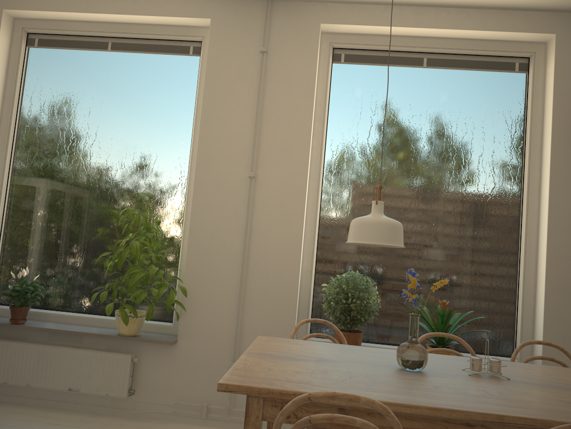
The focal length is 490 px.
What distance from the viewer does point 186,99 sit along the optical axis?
362cm

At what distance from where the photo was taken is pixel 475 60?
11.4 feet

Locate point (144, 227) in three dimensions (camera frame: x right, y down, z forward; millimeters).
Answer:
(-932, 111, 3274)

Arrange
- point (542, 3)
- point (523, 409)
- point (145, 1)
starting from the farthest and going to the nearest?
point (145, 1)
point (542, 3)
point (523, 409)

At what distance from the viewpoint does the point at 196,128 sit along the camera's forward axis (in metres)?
3.56

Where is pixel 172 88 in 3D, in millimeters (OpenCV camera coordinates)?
(-831, -898, 3638)

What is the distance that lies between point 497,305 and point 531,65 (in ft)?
5.46

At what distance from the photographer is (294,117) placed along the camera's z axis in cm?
336

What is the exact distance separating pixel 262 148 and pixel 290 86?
472 millimetres

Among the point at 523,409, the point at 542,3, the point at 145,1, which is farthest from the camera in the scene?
the point at 145,1

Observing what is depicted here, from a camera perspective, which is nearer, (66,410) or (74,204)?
(66,410)

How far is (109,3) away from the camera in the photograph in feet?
11.7

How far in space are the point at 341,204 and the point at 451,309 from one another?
995mm

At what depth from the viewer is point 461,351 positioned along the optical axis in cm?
330

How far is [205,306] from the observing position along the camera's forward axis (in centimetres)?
329

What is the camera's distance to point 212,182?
337 centimetres

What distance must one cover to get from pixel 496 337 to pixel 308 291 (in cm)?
128

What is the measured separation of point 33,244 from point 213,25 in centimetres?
204

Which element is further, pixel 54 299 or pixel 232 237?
pixel 54 299

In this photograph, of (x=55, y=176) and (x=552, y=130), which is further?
(x=55, y=176)

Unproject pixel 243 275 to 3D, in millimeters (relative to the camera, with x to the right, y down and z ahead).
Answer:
(-280, 427, 3291)

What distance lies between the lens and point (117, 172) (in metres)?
3.61

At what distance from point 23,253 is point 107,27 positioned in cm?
178
